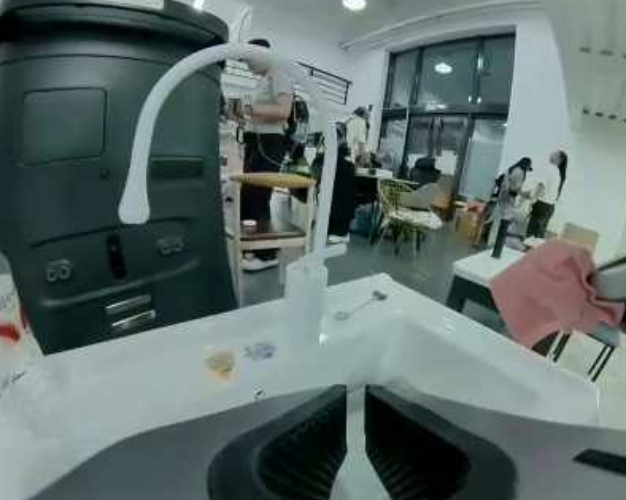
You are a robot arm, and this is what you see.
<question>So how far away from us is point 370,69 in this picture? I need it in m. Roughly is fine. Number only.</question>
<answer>5.95</answer>
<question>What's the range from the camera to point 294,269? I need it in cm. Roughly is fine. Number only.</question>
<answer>31</answer>
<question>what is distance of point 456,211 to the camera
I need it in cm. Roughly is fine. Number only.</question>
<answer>401</answer>
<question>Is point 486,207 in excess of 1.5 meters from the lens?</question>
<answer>Yes</answer>
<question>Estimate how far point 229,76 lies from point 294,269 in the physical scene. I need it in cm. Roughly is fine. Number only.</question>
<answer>649</answer>
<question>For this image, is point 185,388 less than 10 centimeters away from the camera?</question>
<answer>No</answer>
